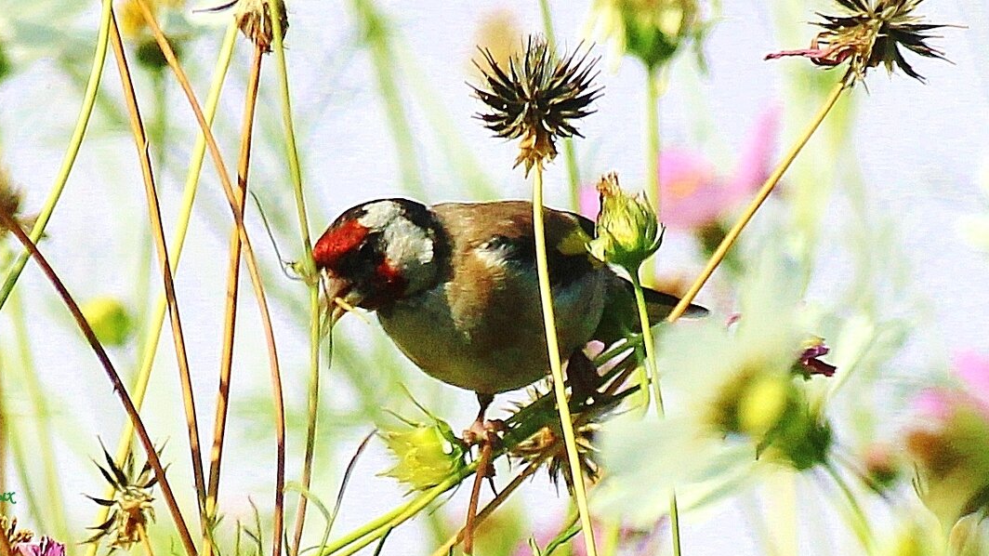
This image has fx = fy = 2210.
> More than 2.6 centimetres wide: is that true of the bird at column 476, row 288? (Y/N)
Y
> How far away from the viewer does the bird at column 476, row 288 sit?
25.0 inches
